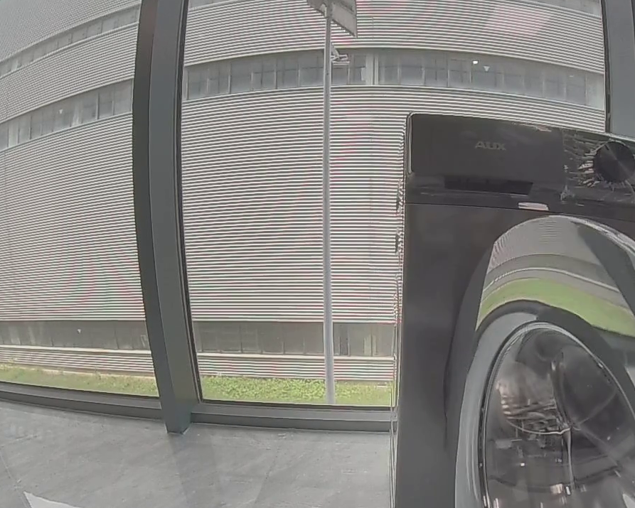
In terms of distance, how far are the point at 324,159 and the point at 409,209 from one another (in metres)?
0.740

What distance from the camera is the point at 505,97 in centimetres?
105.6

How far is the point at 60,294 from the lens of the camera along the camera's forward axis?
1.403 m

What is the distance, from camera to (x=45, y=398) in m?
1.405

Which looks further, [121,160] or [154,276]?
[121,160]

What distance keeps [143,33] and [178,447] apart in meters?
1.333

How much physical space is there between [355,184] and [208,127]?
532 millimetres

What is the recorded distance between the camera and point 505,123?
45.7 centimetres

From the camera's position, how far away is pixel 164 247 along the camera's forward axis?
1197 millimetres

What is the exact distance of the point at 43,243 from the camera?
1.397 m

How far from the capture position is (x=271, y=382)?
1282 millimetres

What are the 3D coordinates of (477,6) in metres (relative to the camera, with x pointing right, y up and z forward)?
(0.471, 0.824, 1.042)

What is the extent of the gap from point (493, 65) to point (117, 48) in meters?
1.300

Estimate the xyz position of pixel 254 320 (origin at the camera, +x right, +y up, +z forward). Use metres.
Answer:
(-0.220, -0.223, 1.270)

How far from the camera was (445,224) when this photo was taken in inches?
18.85

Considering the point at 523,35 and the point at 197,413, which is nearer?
the point at 523,35

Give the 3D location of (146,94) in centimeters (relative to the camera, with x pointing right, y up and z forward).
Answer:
(-52.7, 50.3, 109.9)

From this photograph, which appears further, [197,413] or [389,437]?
[197,413]

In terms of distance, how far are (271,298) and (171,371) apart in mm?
421

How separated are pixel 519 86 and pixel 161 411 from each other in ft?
5.513

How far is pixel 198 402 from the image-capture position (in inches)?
51.80
